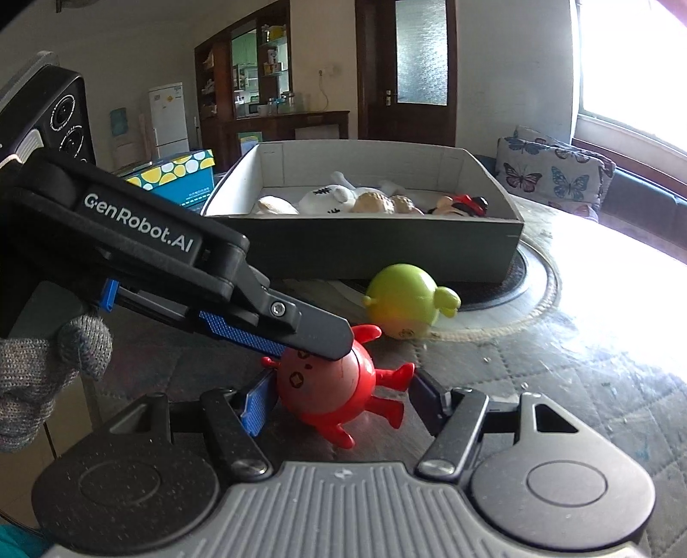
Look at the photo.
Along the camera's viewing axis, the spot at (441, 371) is 19 cm out.
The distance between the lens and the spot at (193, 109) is 343 cm.
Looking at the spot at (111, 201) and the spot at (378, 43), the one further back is the spot at (378, 43).
